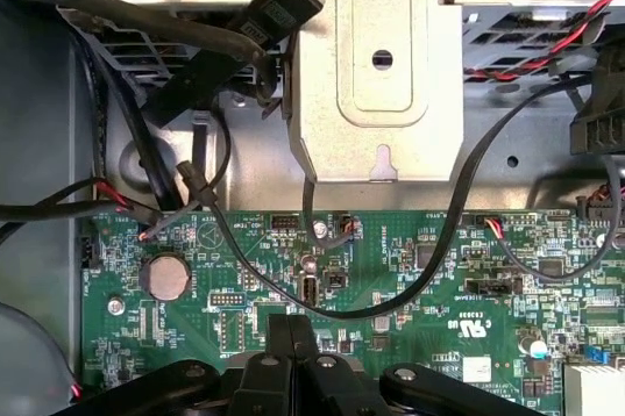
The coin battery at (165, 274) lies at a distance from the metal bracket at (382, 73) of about 0.129 m.
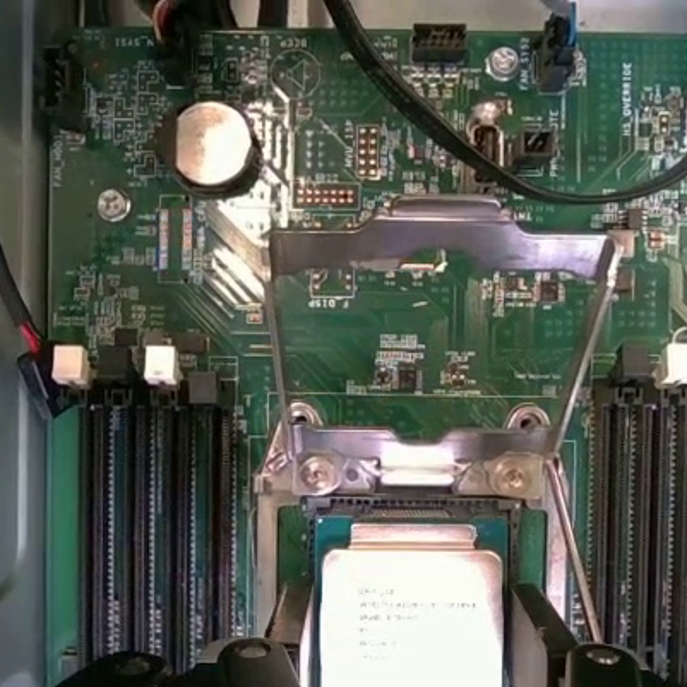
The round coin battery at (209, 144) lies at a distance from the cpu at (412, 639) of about 0.122 m.
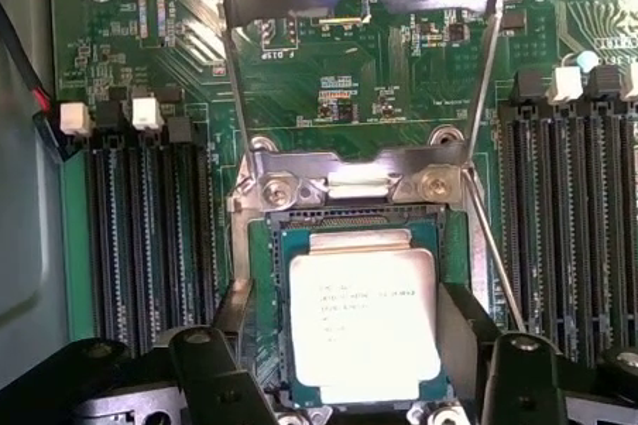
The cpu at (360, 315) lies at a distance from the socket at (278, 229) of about 0.034 m.
